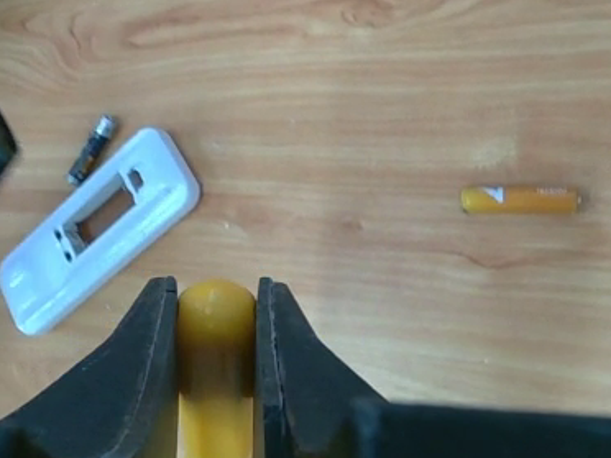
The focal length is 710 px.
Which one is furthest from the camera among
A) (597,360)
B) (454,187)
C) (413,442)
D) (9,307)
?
(9,307)

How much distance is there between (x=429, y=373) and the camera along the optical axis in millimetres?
300

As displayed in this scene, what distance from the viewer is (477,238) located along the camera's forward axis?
0.297m

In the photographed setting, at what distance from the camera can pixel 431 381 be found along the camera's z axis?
11.77 inches

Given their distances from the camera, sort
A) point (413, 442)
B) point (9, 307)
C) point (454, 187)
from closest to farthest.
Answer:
1. point (413, 442)
2. point (454, 187)
3. point (9, 307)

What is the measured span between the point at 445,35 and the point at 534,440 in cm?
29.4

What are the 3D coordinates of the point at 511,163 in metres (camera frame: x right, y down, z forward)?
(0.081, -0.027, 0.295)

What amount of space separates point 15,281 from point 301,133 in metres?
0.176

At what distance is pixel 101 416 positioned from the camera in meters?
0.076

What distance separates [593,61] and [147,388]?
0.254m

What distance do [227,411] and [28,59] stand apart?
1.117ft

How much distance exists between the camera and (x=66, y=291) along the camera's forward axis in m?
0.356

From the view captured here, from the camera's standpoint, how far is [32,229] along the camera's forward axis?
394 millimetres

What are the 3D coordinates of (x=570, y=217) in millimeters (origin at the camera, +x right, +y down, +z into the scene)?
(100, -5, 285)

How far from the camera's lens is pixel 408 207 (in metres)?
0.309

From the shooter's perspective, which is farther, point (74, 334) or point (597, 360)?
point (74, 334)

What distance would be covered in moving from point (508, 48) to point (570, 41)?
0.076ft

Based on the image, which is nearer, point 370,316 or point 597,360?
point 597,360

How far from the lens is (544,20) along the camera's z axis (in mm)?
295

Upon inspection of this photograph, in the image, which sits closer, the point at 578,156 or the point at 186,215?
the point at 578,156

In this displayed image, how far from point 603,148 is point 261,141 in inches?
5.74

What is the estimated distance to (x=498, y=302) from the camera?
0.292m

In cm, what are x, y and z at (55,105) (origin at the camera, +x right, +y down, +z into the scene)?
(-14.7, -7.2, 39.6)
